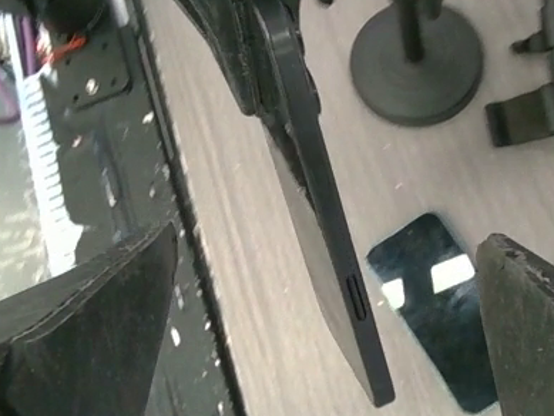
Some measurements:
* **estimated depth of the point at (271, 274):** 0.517 m
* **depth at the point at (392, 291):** 0.478 m
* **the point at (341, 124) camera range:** 0.523 m
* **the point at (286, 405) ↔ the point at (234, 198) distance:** 0.175 m
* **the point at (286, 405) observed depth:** 0.494 m
